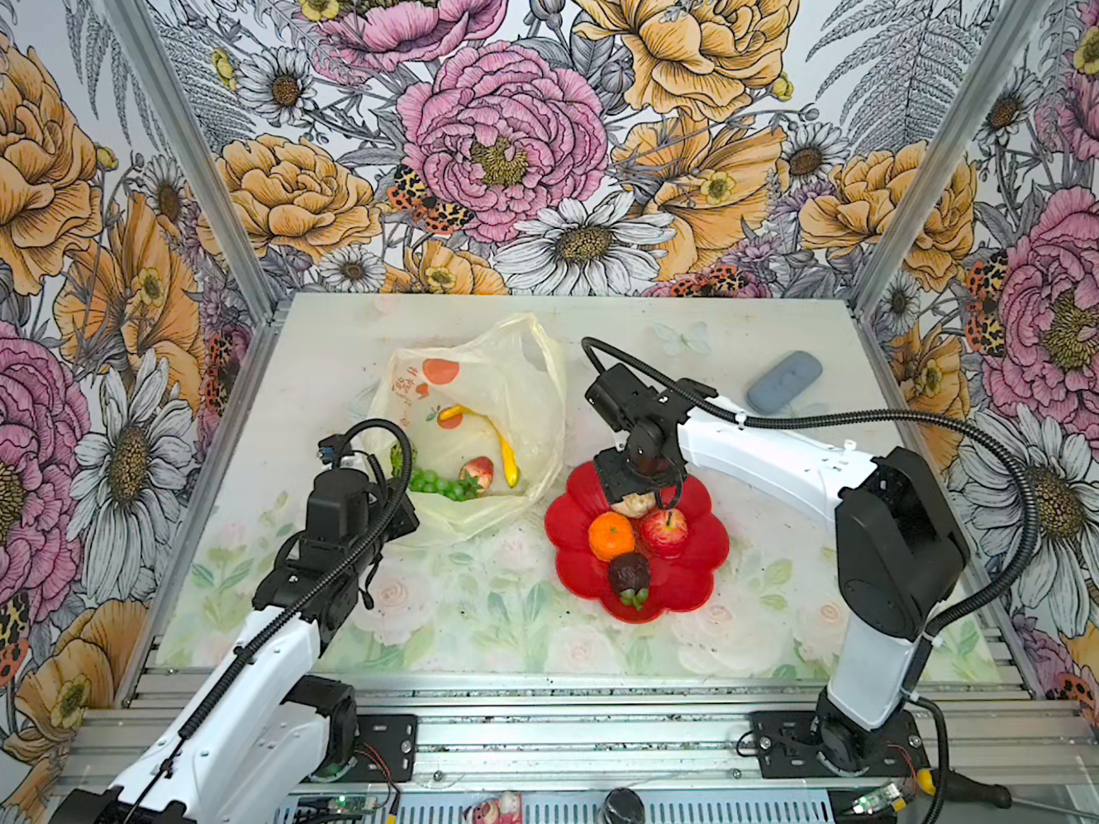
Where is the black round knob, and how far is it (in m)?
(623, 812), 0.628 m
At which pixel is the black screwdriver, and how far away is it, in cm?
(977, 791), 70.7 cm
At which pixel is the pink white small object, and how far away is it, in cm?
(503, 816), 68.6 cm
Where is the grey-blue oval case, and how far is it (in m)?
(773, 389), 1.069 m
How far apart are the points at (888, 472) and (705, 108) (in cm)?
66.4
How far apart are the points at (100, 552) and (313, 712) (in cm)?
39.2
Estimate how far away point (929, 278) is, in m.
1.082
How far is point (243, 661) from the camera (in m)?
0.521
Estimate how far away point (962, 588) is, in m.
0.898
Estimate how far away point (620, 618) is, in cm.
81.4
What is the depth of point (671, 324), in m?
1.216
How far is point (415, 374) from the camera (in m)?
0.990
